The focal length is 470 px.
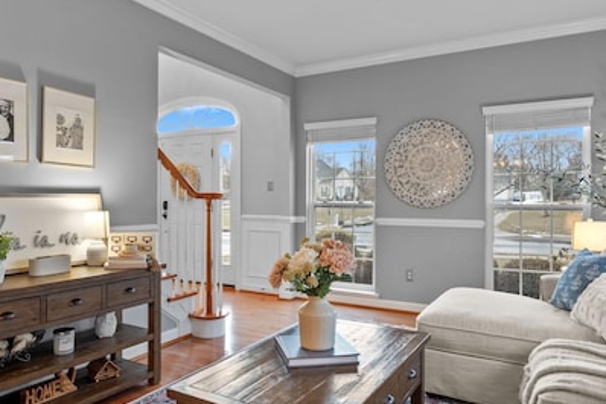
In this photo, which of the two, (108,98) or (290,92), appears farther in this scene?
(290,92)

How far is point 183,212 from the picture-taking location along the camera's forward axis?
4.81 m

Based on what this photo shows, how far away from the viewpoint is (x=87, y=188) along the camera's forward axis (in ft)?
10.2

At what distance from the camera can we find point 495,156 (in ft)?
15.6

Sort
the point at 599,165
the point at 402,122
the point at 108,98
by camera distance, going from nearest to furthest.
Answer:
the point at 108,98 < the point at 599,165 < the point at 402,122

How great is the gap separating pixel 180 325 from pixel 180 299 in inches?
8.6

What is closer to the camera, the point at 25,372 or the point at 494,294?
the point at 25,372

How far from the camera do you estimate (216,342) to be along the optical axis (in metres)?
3.93

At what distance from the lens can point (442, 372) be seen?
9.51 ft

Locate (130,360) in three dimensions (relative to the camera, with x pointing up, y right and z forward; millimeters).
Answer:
(-1124, -1233, 3301)

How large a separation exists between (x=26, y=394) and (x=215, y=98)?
443cm

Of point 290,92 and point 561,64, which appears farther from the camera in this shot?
point 290,92

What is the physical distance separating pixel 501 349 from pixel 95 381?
7.84ft

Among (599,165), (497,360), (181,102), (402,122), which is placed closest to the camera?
(497,360)

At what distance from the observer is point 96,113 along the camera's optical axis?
124 inches

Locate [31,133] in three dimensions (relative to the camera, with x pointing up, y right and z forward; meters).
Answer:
(0.41, -1.64, 2.75)

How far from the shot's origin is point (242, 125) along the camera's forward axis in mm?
6039

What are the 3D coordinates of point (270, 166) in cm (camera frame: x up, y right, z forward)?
(44, -42, 586)

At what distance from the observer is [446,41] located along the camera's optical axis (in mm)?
4771

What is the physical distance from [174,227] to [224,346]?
177 centimetres

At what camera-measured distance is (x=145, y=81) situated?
11.5ft

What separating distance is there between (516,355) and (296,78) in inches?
156

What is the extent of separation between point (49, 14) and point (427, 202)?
373cm
